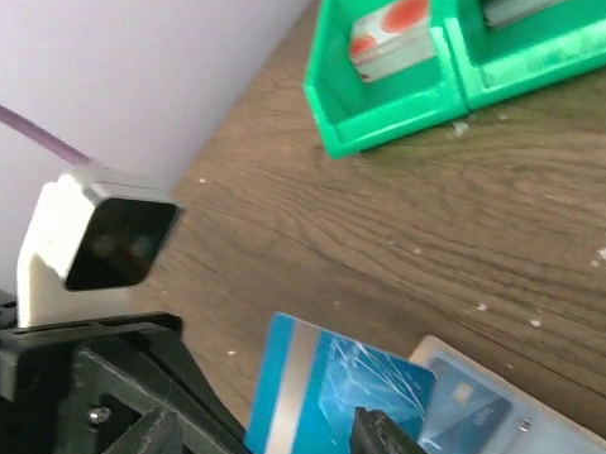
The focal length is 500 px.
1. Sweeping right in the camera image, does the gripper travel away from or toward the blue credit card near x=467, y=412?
Toward.
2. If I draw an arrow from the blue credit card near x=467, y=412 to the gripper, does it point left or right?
Left.
